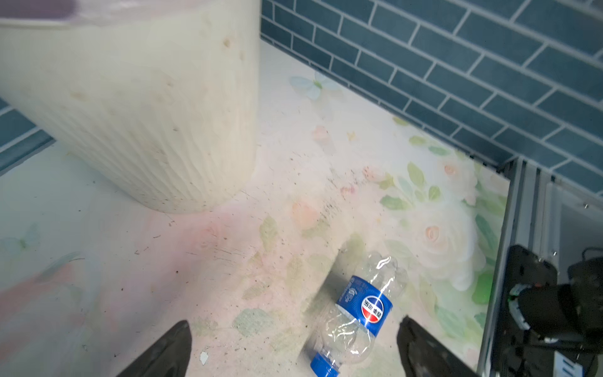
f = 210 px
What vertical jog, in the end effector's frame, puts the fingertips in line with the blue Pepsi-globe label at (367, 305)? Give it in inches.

down: 4.8 in

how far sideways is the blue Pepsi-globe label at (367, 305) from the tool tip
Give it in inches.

right: 3.3 in

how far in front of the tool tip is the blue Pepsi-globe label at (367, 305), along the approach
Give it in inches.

approx. 4.1 in

